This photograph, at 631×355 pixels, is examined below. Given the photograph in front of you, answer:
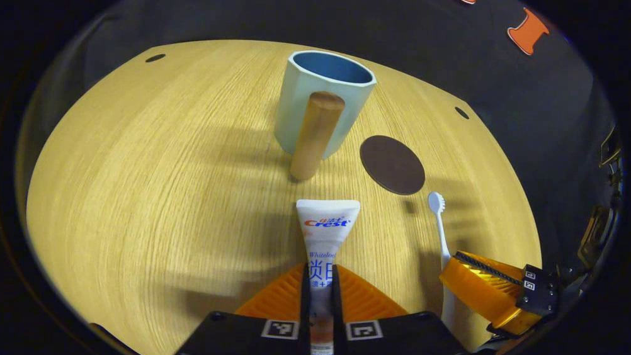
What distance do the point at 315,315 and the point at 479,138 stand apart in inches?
23.87

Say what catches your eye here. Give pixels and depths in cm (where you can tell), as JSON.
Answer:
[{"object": "toothpaste", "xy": [324, 233]}, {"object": "pale blue cup", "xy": [318, 100], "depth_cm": 13.5}]

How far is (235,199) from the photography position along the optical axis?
0.594ft

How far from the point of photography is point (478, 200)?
0.270 meters

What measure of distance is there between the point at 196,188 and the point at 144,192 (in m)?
0.065

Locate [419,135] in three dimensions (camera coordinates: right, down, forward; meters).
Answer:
(0.180, -0.083, 0.311)

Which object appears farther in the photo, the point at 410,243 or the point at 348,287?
the point at 410,243

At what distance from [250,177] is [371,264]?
0.513 ft

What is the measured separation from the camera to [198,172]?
18.5 centimetres

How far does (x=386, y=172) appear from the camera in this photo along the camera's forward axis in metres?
0.238

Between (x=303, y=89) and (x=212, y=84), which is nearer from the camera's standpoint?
(x=303, y=89)

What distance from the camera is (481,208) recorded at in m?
0.261

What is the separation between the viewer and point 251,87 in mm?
283

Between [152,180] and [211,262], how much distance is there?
0.390 ft

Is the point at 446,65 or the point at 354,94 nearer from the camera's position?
the point at 354,94

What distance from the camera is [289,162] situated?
21.9 centimetres

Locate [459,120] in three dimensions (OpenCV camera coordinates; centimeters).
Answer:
(39.0, -17.8, 42.6)

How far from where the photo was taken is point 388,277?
0.168m
